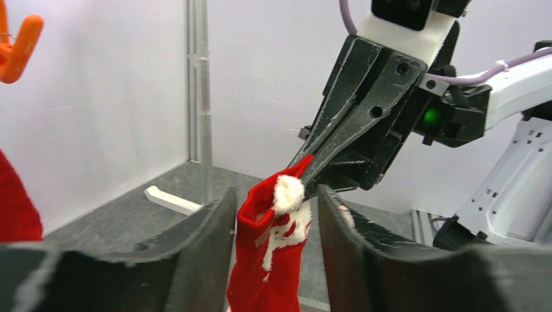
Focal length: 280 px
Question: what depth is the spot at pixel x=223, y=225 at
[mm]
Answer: 109

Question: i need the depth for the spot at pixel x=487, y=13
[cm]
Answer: 61.2

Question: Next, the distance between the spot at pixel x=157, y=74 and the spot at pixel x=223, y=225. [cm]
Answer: 78.3

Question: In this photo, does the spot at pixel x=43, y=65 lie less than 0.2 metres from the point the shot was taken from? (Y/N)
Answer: N

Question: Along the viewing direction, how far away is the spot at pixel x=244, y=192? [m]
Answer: 0.792

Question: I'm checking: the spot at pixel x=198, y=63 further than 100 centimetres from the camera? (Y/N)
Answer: N

